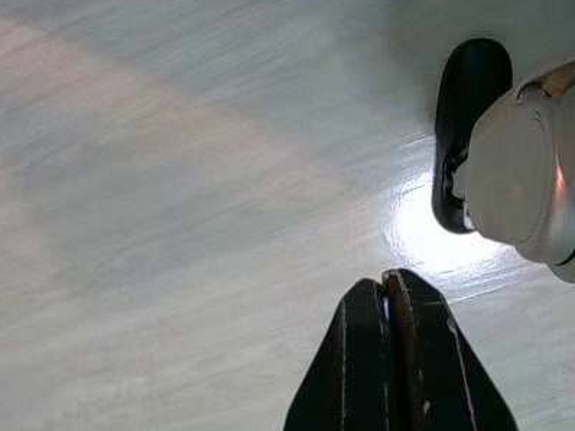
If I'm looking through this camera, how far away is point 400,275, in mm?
The depth of point 400,275 is 96 millimeters.
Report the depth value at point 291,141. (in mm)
Point 291,141 appears at a camera distance of 610 millimeters.
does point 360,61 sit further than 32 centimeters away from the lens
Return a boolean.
True
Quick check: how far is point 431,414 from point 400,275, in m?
A straight line from point 431,414 to point 400,275 would be 0.032 meters long.
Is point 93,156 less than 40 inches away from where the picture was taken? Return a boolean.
True
